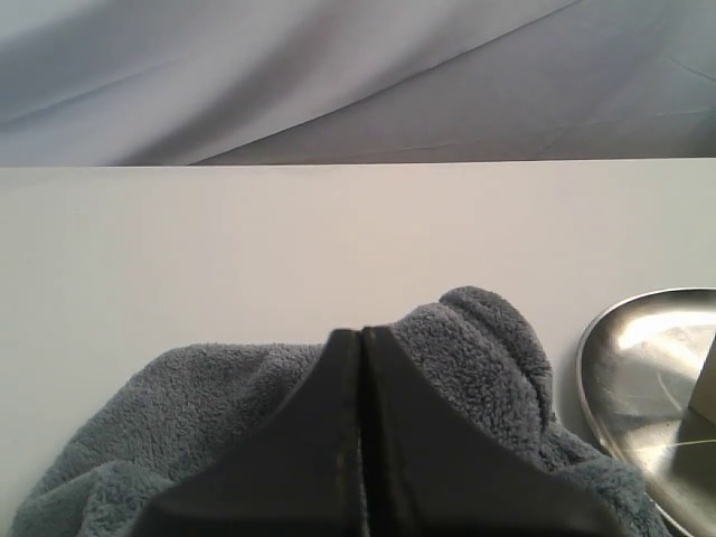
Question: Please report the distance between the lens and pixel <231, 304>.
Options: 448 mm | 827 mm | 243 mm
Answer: 448 mm

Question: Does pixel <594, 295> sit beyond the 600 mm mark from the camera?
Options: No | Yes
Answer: No

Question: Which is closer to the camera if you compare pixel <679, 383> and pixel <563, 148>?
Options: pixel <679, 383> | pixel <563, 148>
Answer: pixel <679, 383>

